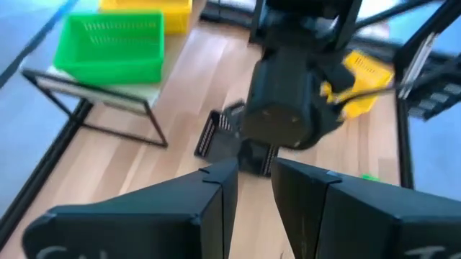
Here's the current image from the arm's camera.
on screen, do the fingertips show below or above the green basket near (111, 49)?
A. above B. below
B. below
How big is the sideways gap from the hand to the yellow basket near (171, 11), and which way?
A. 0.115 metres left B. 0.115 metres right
A. 0.115 metres left
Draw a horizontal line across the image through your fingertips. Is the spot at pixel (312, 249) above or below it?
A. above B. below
B. below
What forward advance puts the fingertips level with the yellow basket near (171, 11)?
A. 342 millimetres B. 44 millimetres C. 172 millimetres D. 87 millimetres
A. 342 millimetres
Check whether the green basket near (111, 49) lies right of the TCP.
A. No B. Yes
A. No
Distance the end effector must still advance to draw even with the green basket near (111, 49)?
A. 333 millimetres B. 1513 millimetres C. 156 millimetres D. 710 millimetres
A. 333 millimetres
